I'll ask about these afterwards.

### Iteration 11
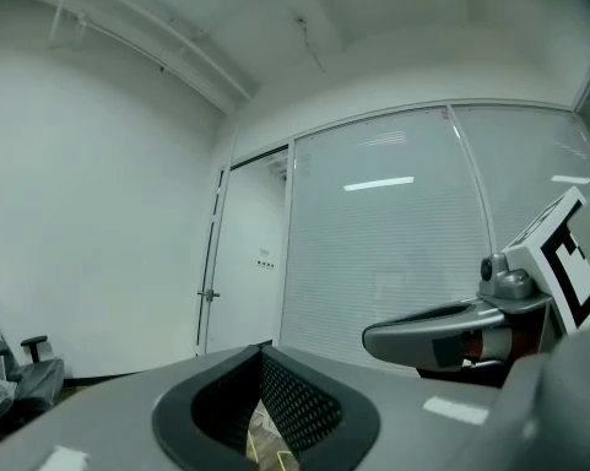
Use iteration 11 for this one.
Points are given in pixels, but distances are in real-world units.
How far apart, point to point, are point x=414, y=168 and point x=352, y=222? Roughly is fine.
48 centimetres
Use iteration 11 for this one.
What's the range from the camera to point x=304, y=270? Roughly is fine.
113 centimetres

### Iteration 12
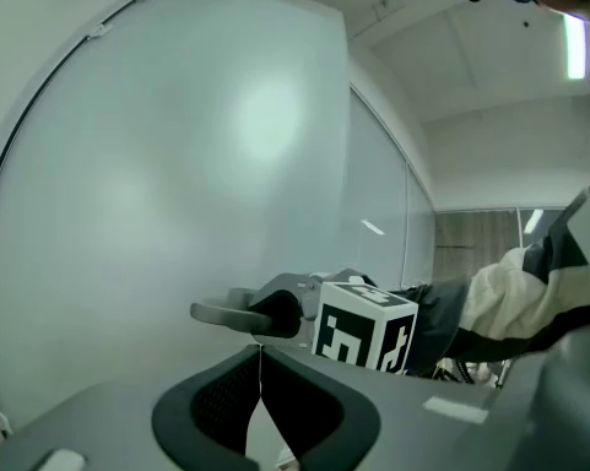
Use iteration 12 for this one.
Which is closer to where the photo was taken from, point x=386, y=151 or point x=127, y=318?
point x=127, y=318
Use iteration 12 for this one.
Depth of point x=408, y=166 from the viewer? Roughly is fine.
157 centimetres
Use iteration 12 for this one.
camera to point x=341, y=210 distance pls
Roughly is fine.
84 centimetres
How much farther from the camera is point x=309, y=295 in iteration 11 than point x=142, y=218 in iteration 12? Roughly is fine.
71 centimetres
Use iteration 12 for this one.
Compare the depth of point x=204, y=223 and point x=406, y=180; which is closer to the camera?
point x=204, y=223
